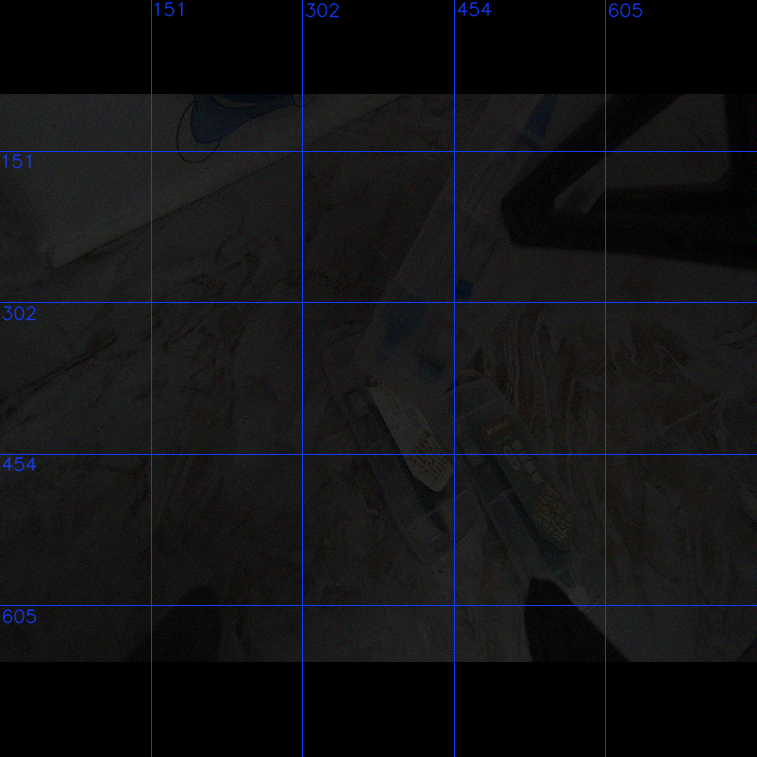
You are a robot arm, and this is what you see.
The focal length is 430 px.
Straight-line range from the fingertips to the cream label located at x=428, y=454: six inches.
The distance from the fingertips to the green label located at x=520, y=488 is six inches.
